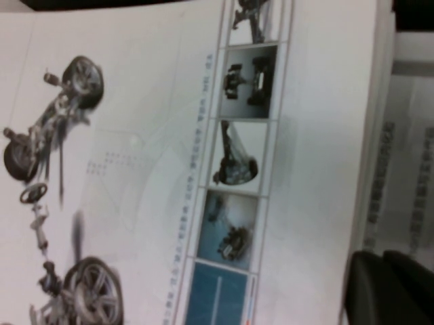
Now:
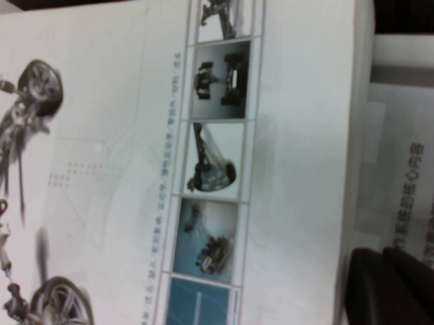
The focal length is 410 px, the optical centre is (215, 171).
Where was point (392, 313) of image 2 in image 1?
on the gripper
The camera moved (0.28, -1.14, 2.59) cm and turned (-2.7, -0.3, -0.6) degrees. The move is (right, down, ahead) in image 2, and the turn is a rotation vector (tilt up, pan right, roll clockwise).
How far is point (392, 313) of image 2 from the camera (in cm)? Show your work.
In image 1: it moves with the camera, so can't triangulate
Estimated depth ~ 8.1 cm
